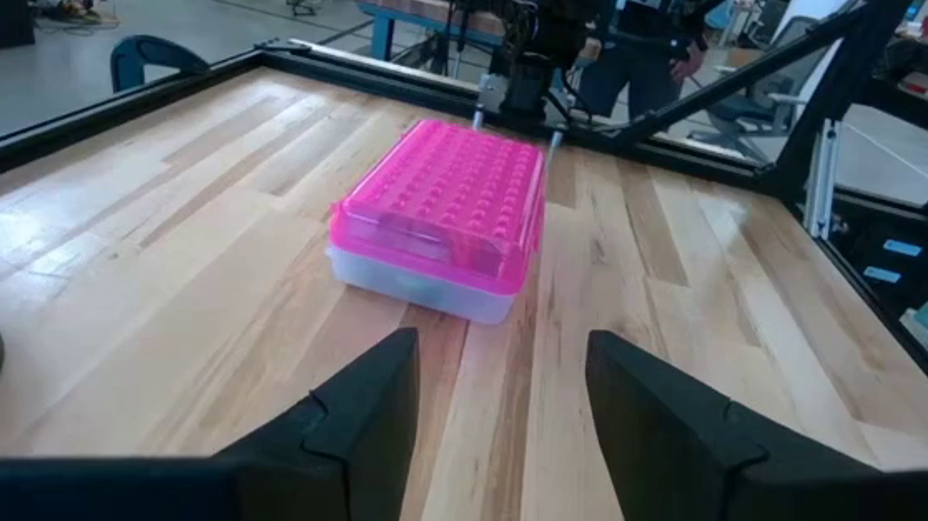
Question: Compute the lateral displacement of the bright pink textured lid from the center of the fingertips. Round it. Tell me briefly.
Answer: 0.03 meters left, approximately.

Question: 0.1 meters forward along the gripper axis — would that still leave it short of the bright pink textured lid? Write 1 for yes and 0 for no.
Answer: 1

